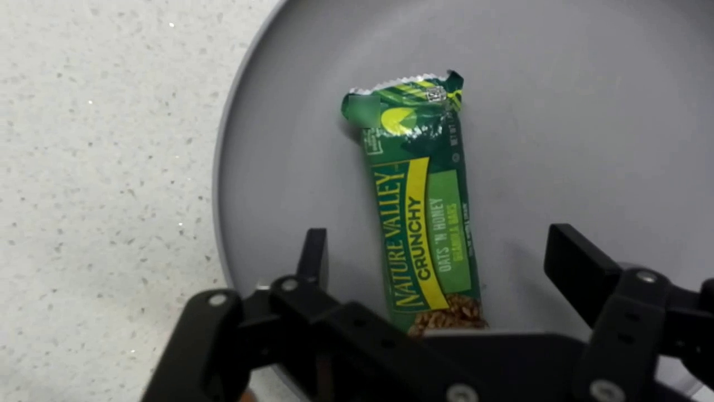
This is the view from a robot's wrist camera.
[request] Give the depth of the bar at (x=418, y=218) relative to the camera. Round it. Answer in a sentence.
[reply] The range from the camera to the bar at (x=418, y=218) is 7 in.
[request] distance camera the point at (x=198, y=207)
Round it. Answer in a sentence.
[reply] The point at (x=198, y=207) is at a depth of 8 in.
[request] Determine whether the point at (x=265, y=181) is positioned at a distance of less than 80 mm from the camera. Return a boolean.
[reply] false
